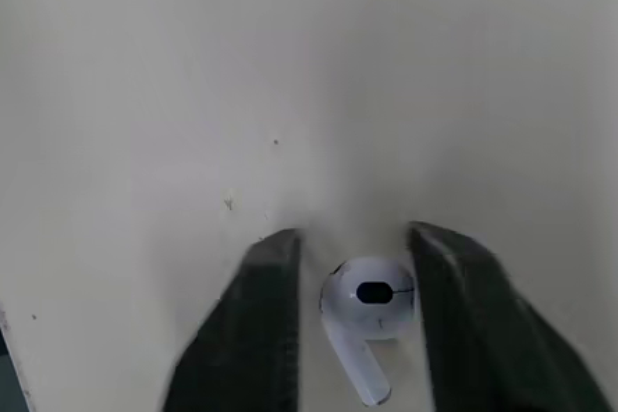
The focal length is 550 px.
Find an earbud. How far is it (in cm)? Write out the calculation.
Location: (368, 306)
Edge pixels: (367, 256), (367, 405)
Apparent size = 405 - 256 = 149 px
Actual size ≈ 3.0 cm
Distance from the camera = focal length · actual size / apparent size = 550 · 3.0 / 149 = 11.1 cm
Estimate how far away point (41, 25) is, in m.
0.103
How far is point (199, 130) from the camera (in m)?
0.104
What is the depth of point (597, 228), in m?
0.105
